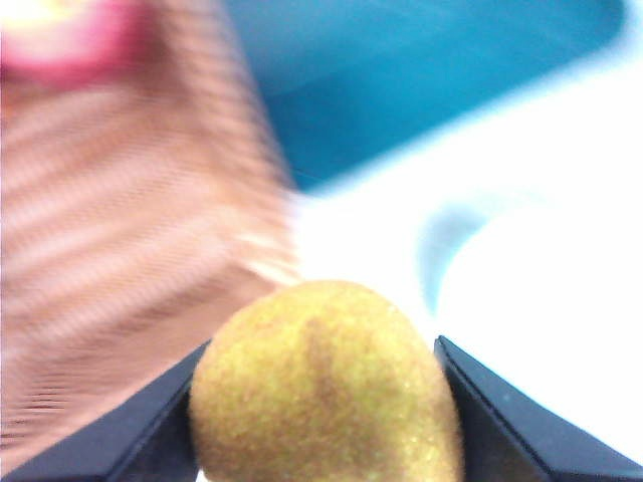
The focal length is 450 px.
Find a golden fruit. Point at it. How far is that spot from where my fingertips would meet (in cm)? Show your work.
Where the fingertips would meet: pixel (332, 351), depth ≈ 12.3 cm
Golden fruit: pixel (328, 386), depth ≈ 8.2 cm
Ahead = object depth − fingertip depth = 8.2 − 12.3 = -4.1 cm
Right of the fingertips ≈ -0.1 cm
Down from the fingertips ≈ -0.4 cm
Total distance = √(ahead² + right² + down²) = √((-4.1)² + (-0.1)² + (-0.4)²) = 4.1 cm
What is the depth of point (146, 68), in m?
0.26
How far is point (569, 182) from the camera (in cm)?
31.3
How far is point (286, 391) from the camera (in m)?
0.08
